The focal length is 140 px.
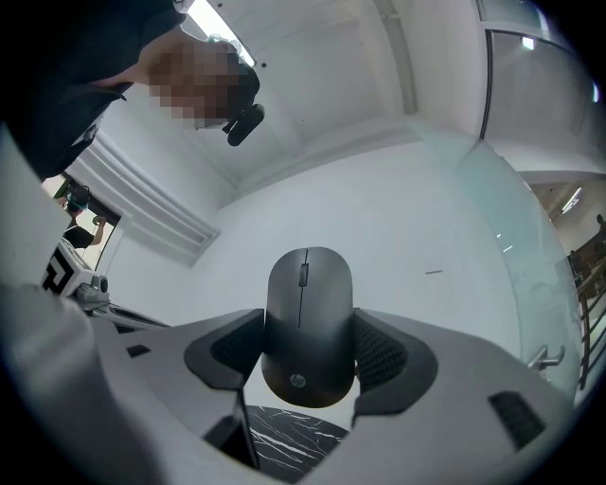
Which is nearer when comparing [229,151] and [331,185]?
[331,185]

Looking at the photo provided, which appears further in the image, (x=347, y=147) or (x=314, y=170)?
(x=347, y=147)

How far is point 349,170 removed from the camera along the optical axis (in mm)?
1026

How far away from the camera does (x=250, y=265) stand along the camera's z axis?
3.401 feet

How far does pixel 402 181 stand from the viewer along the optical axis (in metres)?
0.781

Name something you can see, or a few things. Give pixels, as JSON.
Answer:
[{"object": "black HP mouse", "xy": [308, 322]}]

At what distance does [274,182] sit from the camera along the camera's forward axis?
1.684m

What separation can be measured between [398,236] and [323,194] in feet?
1.949

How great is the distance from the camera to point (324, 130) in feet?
5.391

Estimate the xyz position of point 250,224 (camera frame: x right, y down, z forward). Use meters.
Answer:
(-0.510, -0.145, 1.286)

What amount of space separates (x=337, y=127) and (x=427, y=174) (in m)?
1.430

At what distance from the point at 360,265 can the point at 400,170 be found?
728 mm

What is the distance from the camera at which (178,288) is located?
52.39 inches

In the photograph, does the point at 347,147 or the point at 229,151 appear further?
the point at 229,151

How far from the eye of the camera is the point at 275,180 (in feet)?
5.569

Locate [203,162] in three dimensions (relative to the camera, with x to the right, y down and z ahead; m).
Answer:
(-1.484, -1.122, 1.683)

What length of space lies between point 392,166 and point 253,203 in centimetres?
131.1

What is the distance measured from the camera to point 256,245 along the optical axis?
110.7cm
